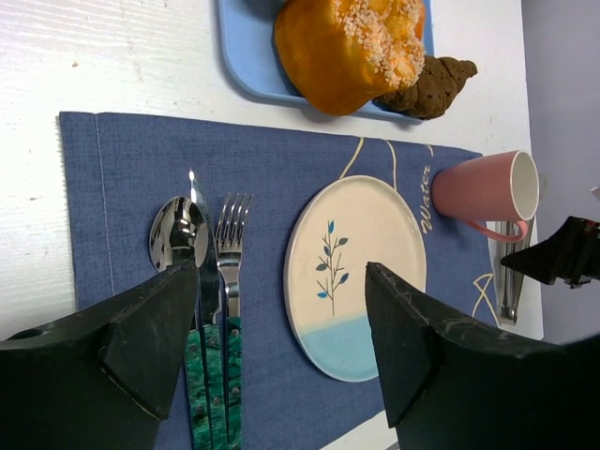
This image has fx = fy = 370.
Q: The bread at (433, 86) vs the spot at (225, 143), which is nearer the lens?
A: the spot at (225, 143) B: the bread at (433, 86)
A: A
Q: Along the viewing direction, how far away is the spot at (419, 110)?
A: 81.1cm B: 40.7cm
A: B
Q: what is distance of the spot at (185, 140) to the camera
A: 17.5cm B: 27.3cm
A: B
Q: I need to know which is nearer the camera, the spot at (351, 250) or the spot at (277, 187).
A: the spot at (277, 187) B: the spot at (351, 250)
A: A
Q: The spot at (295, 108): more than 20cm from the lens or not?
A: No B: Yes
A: B
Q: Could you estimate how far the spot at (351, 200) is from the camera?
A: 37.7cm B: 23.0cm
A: A
